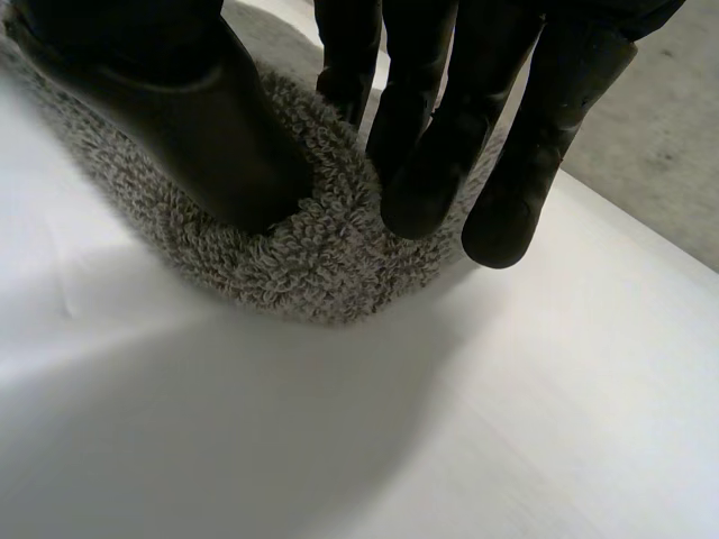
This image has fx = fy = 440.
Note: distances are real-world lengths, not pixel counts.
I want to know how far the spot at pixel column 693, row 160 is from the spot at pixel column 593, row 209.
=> 135 mm.
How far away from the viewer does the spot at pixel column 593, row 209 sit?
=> 510 mm.
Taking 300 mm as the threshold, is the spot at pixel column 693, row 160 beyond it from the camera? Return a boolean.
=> True
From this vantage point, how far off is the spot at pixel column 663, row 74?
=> 514 mm.
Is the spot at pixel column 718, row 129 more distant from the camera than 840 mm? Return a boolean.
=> False
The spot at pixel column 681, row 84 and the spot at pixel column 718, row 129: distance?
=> 66 mm.
